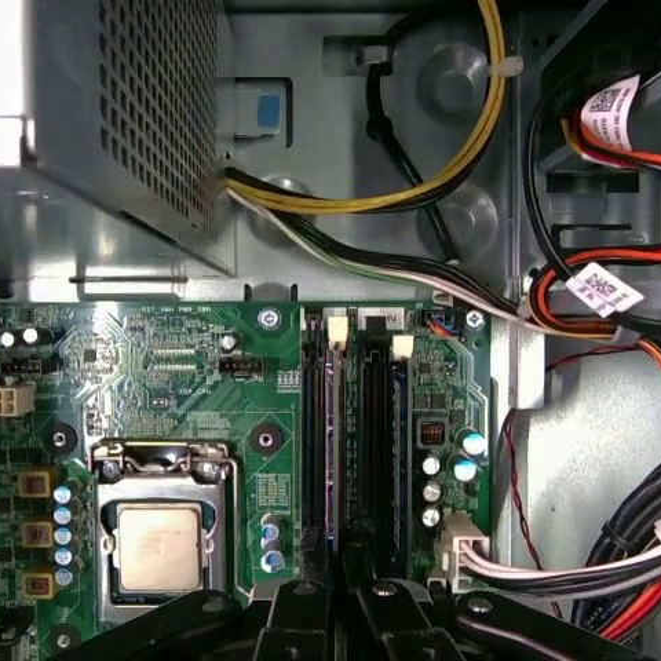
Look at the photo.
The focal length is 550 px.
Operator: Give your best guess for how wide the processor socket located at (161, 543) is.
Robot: 1 inch
